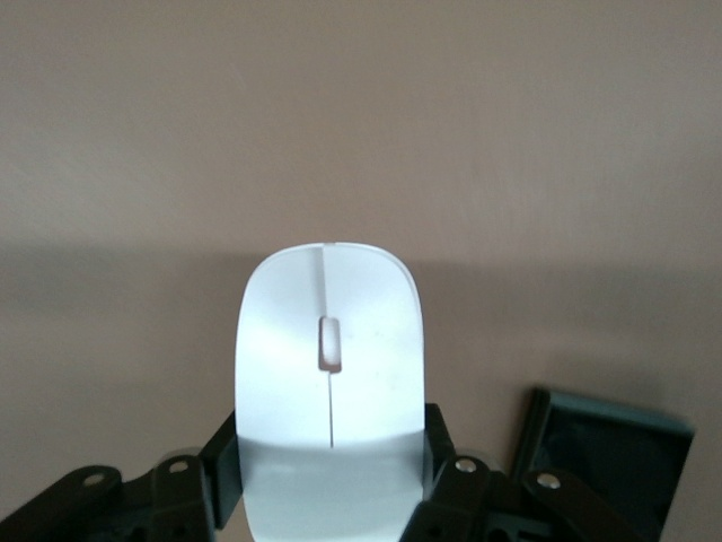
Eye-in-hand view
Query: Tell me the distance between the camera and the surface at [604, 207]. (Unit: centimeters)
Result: Around 20.0 cm.
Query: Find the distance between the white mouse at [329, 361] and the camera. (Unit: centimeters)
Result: Maybe 13.7 cm.
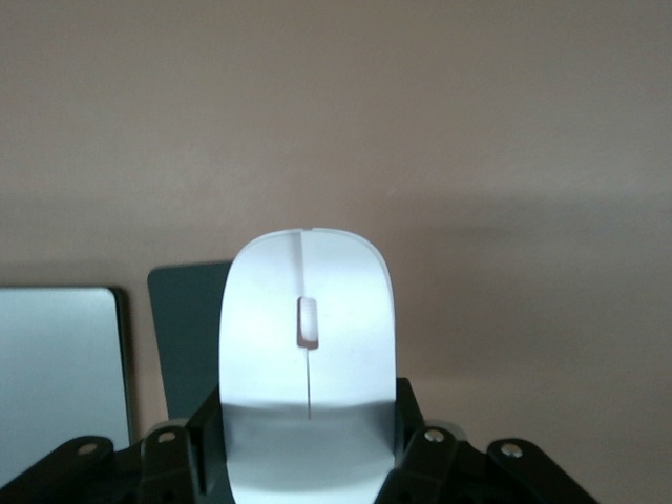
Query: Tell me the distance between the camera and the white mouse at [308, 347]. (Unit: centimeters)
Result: Around 13.7 cm.
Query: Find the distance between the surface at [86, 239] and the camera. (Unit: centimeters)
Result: Maybe 31.2 cm.
